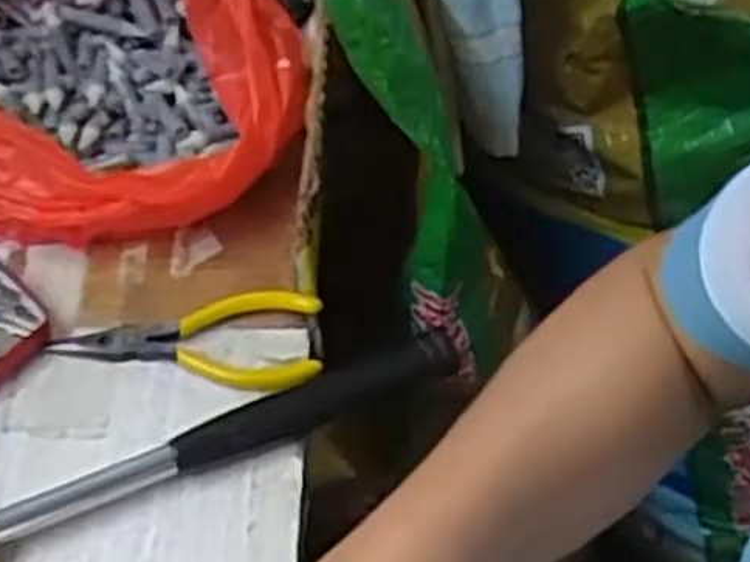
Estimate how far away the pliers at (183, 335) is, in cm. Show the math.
Opposite edges: (47, 351), (320, 302)
True size across the line of sight ≈ 12.7 cm
Size in the image = √((320 - 47)² + (351 - 302)²) = 277 px
Focal length ≈ 1040 px
Distance = focal length × true size / size in the image = 1040 × 12.7 / 277 = 47.7 cm
